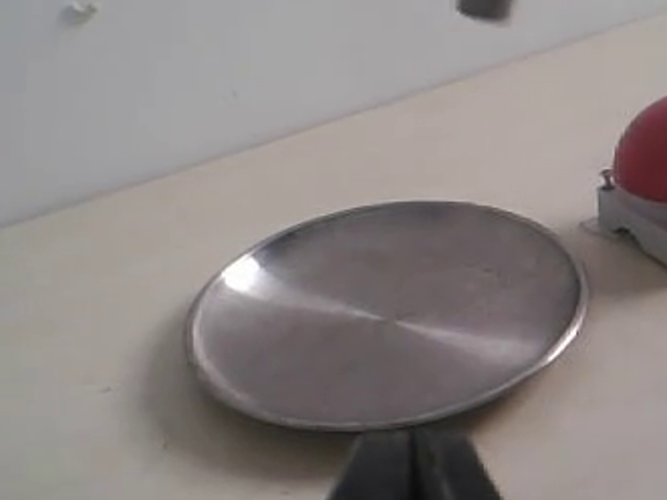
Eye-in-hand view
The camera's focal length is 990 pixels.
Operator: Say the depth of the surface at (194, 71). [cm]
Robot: 71.4 cm
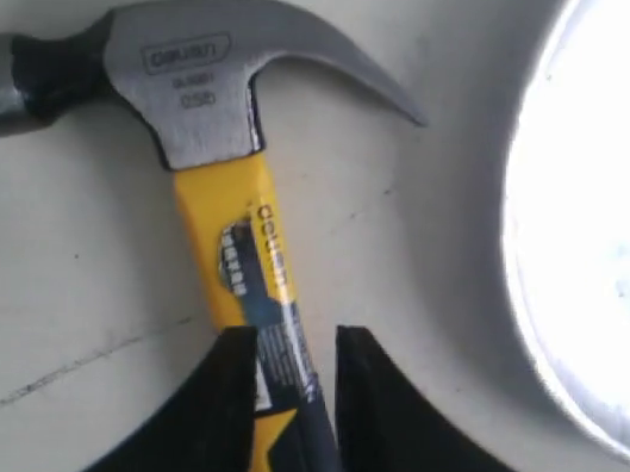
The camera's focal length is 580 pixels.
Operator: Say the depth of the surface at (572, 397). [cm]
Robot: 17.6 cm
